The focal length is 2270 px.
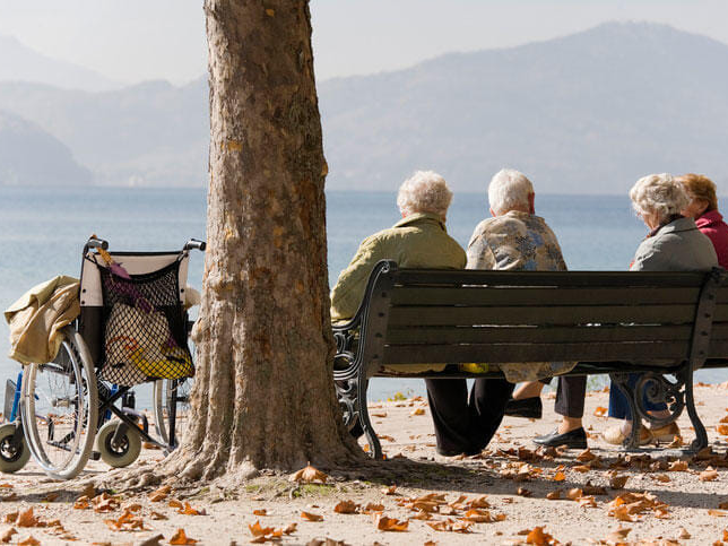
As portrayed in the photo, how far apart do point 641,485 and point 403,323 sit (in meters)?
1.32

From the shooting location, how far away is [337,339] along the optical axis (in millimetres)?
10884

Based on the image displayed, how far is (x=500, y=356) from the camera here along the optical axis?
10989 mm

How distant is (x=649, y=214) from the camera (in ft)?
39.8

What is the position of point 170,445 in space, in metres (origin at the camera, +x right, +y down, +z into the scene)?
(-1.01, 0.90, 11.78)

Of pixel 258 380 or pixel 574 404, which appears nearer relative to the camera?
pixel 258 380

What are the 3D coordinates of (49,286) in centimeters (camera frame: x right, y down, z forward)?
(-154, 7, 1115)

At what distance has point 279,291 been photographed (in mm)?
9635

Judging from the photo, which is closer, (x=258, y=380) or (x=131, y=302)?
(x=258, y=380)

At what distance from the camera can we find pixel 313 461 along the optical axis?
31.9ft

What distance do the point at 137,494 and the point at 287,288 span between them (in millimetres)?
1074

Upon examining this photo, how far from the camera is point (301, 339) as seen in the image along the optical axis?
9.73 meters

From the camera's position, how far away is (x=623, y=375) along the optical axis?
12157 millimetres

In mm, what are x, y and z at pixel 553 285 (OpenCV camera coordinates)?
(917, 60, 10988)

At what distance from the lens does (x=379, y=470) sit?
32.5ft

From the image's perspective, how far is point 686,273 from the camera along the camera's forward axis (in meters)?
11.7

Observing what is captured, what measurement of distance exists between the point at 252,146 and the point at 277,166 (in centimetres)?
14

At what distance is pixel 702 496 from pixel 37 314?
3399mm

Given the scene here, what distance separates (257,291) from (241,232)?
0.26m

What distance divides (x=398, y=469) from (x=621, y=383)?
2445 mm
